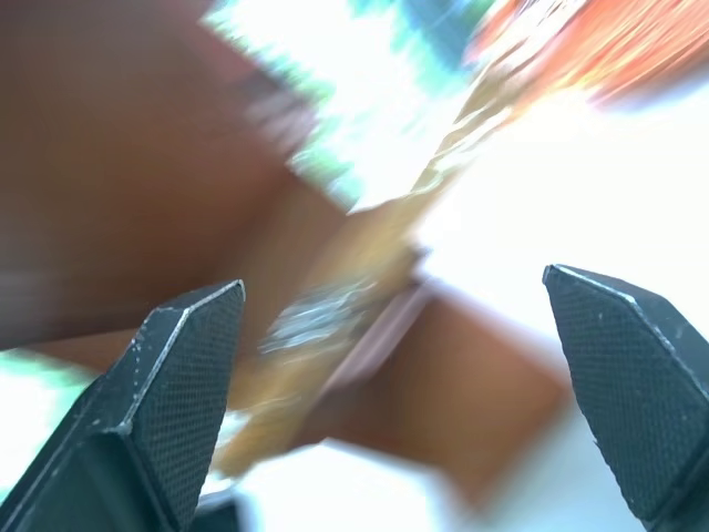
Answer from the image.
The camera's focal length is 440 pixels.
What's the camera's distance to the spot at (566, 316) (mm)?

About 96 millimeters

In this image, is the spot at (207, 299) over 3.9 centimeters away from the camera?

Yes

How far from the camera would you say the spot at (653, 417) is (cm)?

About 7 centimeters

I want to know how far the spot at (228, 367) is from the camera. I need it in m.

About 0.09 meters

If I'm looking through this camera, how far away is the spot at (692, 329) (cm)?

About 7 centimeters

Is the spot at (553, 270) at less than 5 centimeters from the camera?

No

